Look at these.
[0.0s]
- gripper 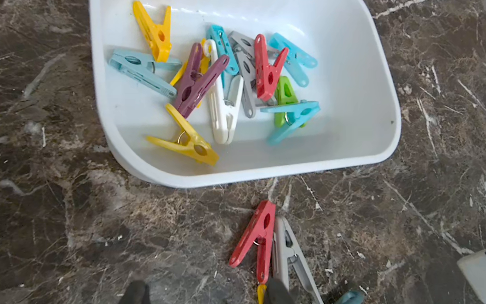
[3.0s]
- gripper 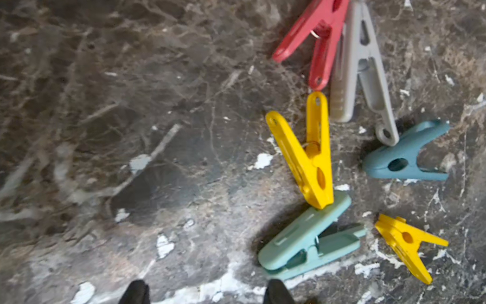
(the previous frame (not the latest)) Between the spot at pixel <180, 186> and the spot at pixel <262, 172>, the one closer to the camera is the spot at pixel <180, 186>.
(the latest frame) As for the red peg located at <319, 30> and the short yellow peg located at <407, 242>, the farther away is the short yellow peg.
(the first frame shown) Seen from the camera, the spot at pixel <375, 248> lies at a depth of thirteen inches.
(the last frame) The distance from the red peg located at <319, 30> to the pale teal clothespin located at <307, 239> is four inches.
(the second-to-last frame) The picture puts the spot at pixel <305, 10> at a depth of twelve inches.
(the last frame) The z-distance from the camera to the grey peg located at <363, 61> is seven inches.
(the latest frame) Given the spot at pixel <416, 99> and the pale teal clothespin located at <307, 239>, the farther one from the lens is the spot at pixel <416, 99>.
